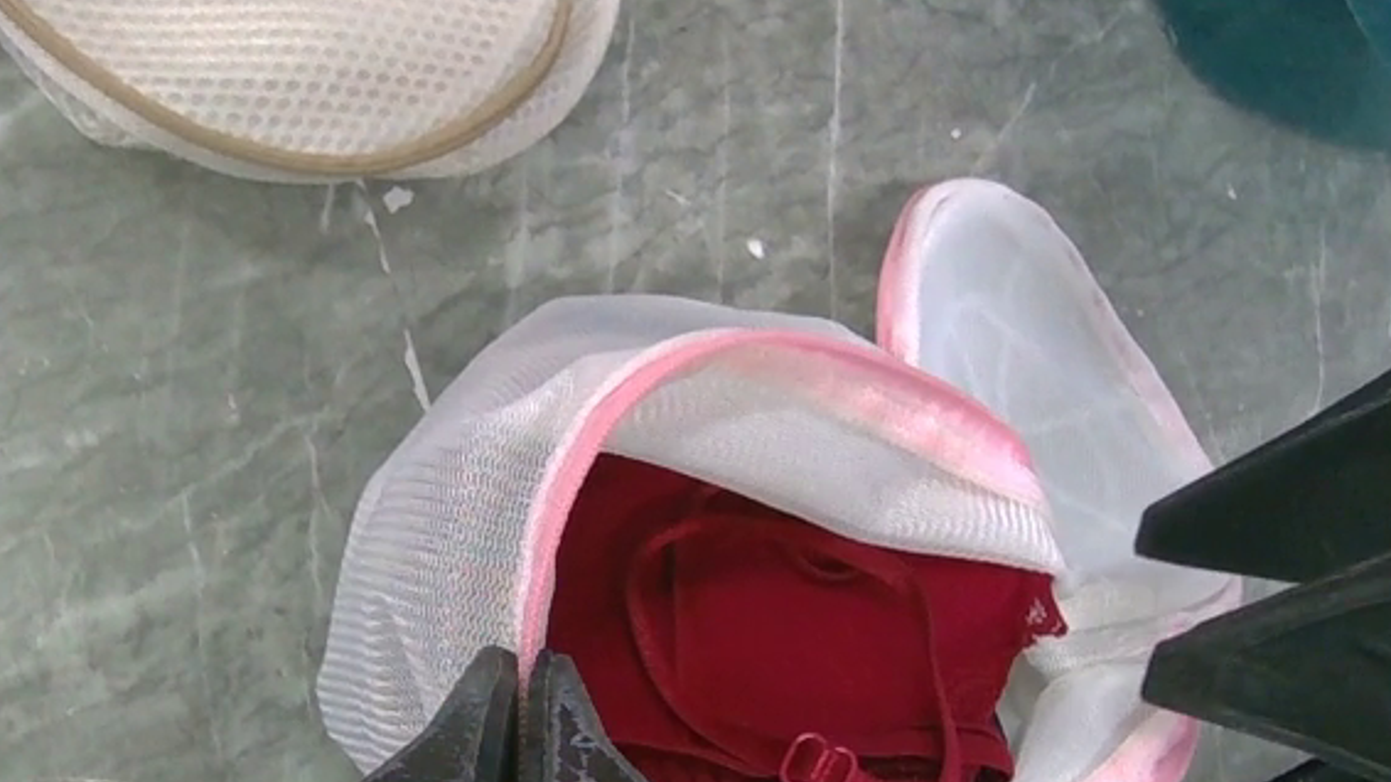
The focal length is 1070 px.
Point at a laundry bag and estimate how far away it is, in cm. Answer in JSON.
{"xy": [298, 65], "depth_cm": 24.6}
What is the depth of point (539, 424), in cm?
16.2
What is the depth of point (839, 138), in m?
0.348
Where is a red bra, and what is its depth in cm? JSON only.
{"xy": [790, 655], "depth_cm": 21.2}
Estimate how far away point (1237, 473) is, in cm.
23.7
